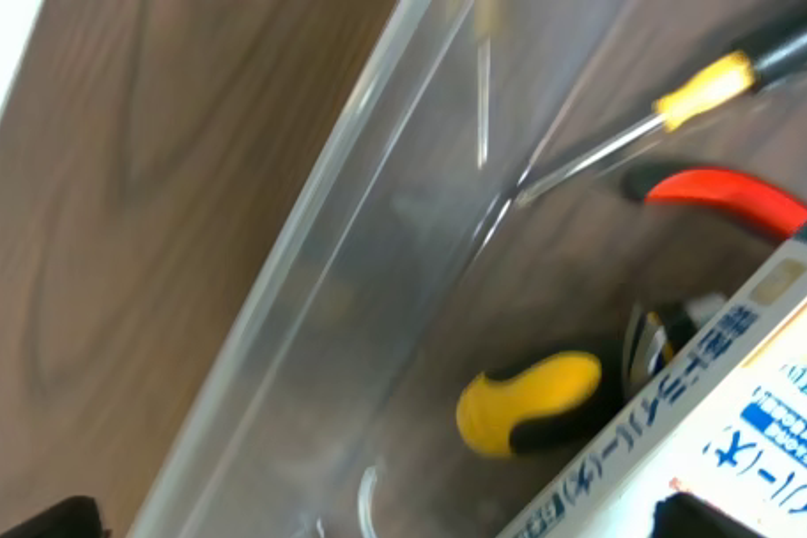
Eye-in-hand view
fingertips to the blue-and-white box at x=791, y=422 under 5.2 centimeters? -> No
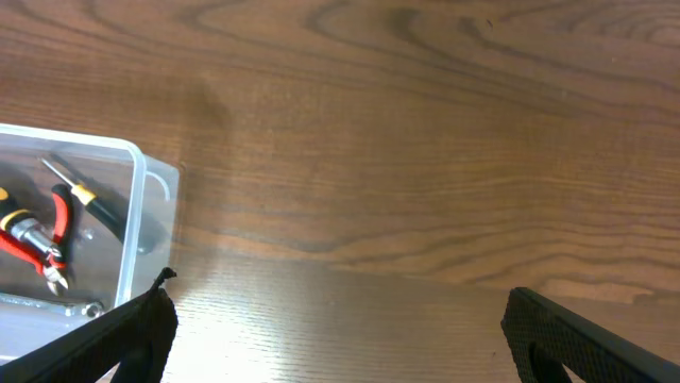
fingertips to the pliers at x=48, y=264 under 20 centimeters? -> No
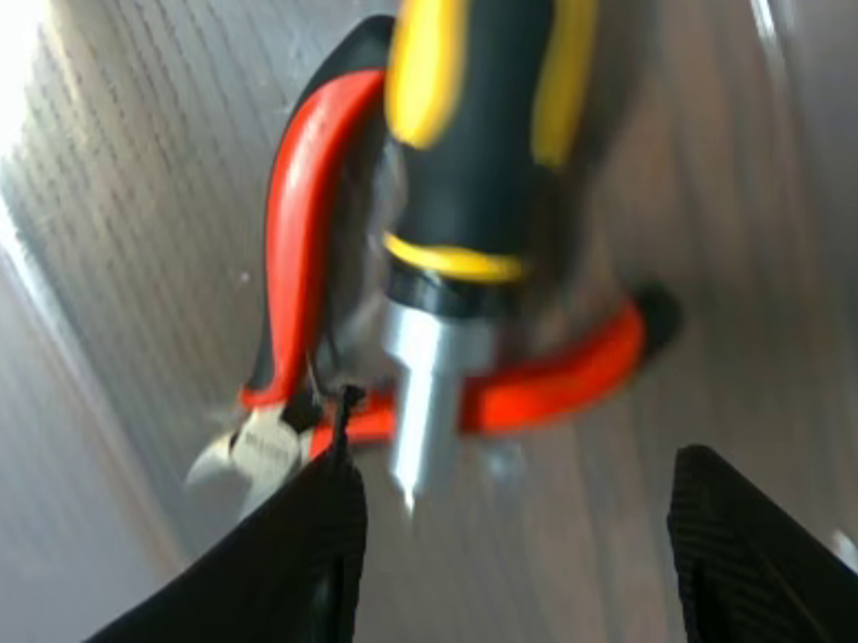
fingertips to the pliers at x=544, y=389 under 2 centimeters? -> No
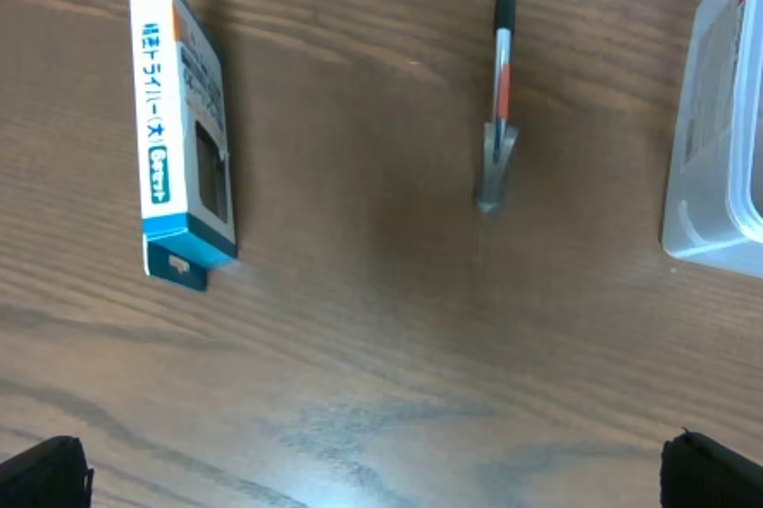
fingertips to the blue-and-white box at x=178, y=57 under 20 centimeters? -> No
